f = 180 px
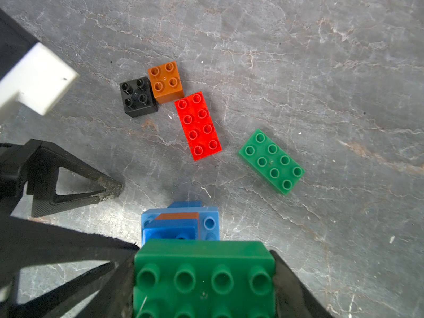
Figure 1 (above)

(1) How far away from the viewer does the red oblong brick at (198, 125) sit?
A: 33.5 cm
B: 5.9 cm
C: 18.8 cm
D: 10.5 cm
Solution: C: 18.8 cm
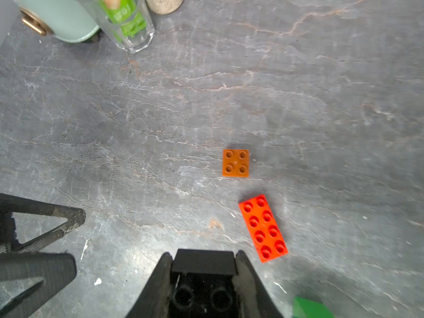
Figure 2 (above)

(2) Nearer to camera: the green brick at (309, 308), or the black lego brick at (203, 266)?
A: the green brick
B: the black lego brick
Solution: B: the black lego brick
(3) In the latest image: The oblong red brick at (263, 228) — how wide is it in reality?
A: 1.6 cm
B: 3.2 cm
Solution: B: 3.2 cm
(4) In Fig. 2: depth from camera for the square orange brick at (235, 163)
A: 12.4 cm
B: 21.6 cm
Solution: B: 21.6 cm
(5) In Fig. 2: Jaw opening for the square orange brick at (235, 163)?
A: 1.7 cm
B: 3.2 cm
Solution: B: 3.2 cm
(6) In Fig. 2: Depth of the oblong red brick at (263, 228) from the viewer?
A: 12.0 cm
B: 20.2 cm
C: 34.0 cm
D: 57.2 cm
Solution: B: 20.2 cm
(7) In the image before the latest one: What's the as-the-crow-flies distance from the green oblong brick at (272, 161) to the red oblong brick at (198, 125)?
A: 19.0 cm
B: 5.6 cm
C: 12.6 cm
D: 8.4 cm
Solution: D: 8.4 cm
